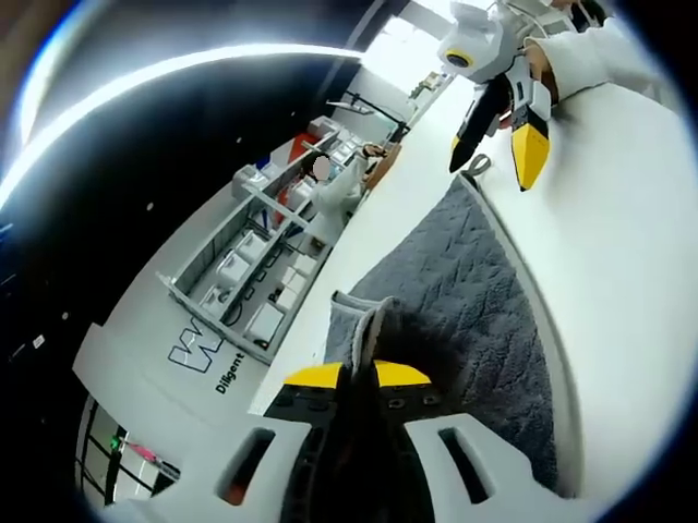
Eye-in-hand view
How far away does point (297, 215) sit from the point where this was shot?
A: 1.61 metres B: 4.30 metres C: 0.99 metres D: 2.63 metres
D

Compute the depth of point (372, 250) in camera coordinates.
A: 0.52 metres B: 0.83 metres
A

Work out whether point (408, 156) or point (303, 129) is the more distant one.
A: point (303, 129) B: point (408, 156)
A

